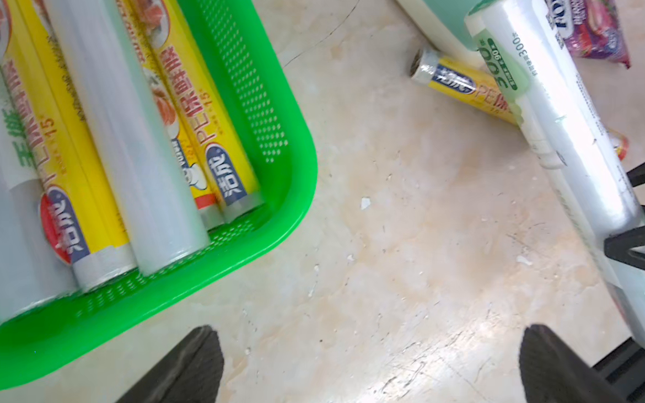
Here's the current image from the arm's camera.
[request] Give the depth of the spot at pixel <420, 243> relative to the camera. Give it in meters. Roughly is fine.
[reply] I'd say 0.41 m.
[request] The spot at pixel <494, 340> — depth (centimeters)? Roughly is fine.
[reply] Approximately 41 cm.
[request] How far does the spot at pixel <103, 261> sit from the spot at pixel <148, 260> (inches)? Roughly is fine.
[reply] That's roughly 1 in.
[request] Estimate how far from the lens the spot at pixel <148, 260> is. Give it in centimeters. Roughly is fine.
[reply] That's 28 cm.
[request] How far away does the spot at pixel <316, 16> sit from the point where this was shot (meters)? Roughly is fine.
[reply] The depth is 0.41 m.
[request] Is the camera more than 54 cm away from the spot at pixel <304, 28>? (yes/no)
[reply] No.
